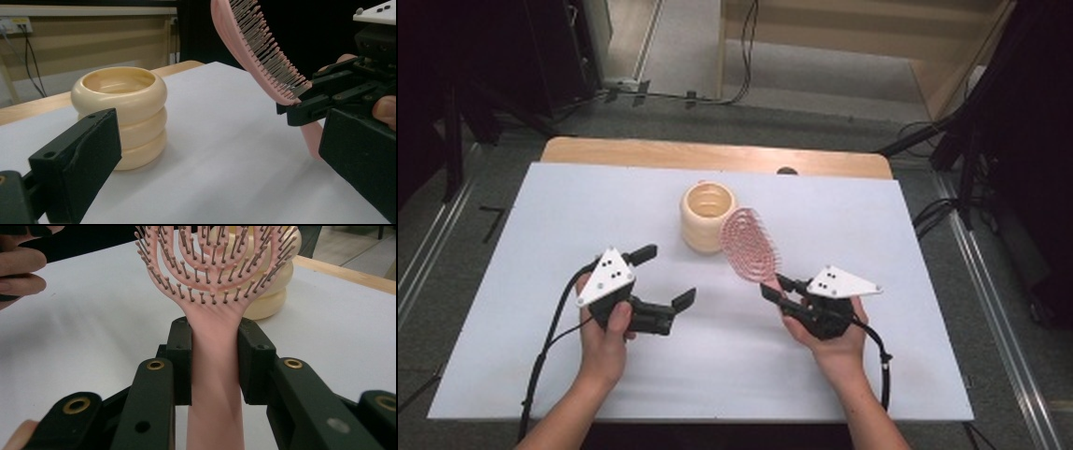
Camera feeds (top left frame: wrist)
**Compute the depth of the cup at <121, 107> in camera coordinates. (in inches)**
It's about 7.7 inches away.

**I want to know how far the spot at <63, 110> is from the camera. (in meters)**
The depth is 0.345 meters.

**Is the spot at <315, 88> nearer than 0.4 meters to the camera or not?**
yes

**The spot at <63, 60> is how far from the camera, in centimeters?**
Close to 134.1 centimeters.

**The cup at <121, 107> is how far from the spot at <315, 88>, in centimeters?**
Straight line: 19.8 centimeters.

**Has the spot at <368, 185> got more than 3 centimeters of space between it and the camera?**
yes

